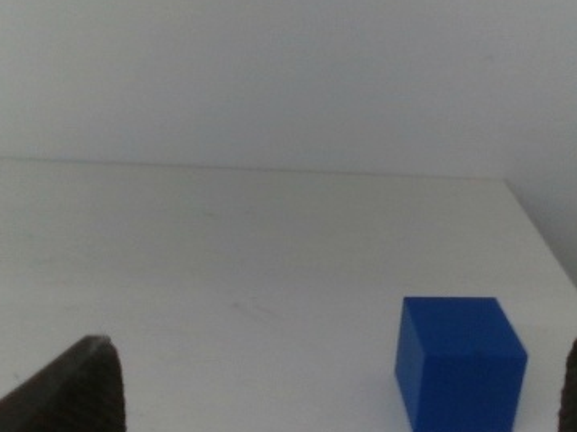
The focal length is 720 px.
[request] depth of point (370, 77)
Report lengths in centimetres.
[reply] 61.9
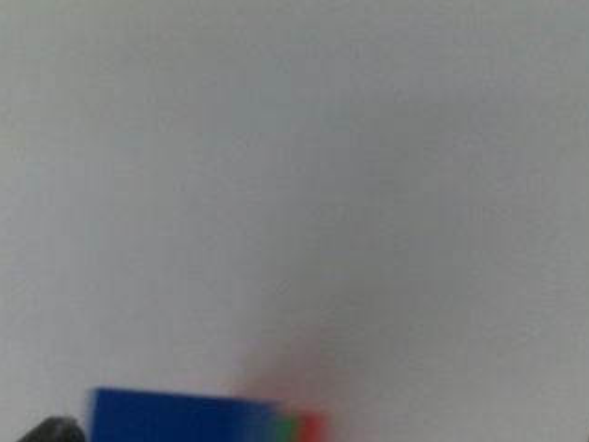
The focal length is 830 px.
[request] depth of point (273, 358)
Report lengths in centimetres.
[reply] 38.8
